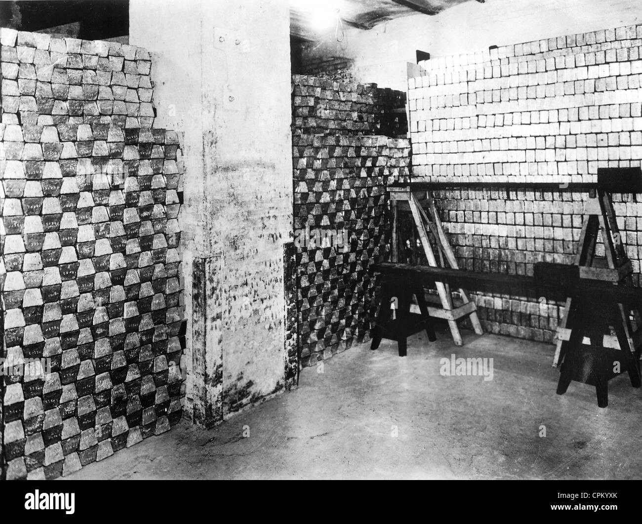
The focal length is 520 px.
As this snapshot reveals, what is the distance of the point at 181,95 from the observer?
3.78 m

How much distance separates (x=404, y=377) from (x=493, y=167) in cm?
257

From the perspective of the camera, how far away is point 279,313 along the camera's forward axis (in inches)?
176

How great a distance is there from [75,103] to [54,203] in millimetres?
656

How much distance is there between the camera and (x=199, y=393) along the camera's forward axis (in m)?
3.93

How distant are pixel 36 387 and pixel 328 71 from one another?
7490mm

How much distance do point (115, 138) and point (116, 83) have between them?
15.1 inches

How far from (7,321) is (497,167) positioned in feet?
15.9

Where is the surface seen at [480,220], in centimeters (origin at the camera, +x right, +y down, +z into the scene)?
(184, -48, 602)

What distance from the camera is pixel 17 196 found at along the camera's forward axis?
305 centimetres

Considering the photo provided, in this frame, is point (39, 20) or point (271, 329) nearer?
point (271, 329)

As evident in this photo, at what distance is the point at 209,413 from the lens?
392cm

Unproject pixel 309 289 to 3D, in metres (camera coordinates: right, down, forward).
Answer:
(-0.12, 0.27, 5.20)

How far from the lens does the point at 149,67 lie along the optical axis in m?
3.83

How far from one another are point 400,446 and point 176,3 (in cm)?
351

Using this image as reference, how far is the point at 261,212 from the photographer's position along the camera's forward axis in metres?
4.23

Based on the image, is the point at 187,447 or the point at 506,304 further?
the point at 506,304

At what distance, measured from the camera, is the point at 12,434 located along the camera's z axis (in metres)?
3.07

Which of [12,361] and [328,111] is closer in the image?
[12,361]

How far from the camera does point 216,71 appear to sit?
376 centimetres

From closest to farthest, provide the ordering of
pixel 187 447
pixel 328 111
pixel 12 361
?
pixel 12 361 → pixel 187 447 → pixel 328 111

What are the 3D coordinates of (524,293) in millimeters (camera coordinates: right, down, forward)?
(2041, 313, 5266)

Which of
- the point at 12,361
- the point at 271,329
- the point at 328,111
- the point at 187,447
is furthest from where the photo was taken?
the point at 328,111
